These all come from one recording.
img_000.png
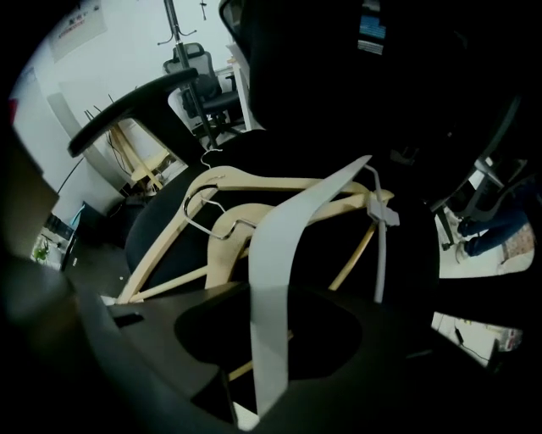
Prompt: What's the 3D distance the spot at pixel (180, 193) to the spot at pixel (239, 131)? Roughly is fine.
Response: approx. 1.58 m

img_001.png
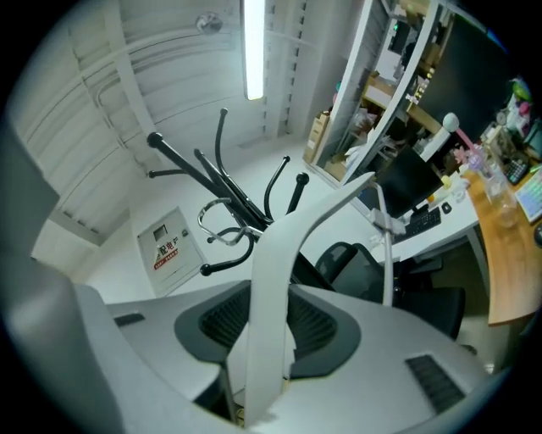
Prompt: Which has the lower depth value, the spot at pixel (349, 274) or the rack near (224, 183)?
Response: the rack near (224, 183)

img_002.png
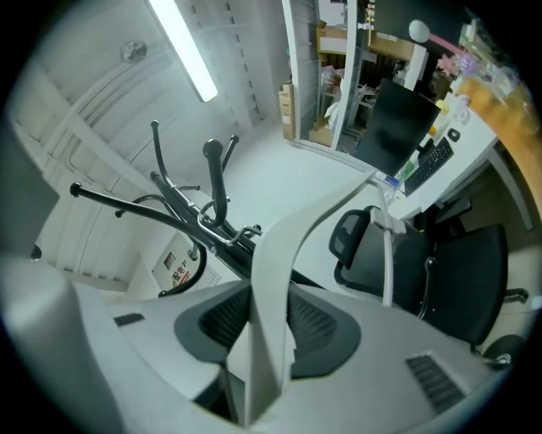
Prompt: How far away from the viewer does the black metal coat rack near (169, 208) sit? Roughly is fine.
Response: approx. 0.22 m

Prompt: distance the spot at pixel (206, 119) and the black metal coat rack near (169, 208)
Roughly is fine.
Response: approx. 1.84 m

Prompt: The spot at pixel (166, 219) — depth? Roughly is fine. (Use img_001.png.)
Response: approx. 0.91 m

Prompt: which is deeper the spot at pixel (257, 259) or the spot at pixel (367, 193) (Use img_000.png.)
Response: the spot at pixel (367, 193)

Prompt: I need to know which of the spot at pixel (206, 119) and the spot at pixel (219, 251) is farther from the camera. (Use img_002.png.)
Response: the spot at pixel (206, 119)

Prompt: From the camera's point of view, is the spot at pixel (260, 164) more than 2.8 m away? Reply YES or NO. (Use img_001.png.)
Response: NO

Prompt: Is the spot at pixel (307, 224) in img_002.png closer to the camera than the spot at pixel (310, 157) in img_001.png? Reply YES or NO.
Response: YES

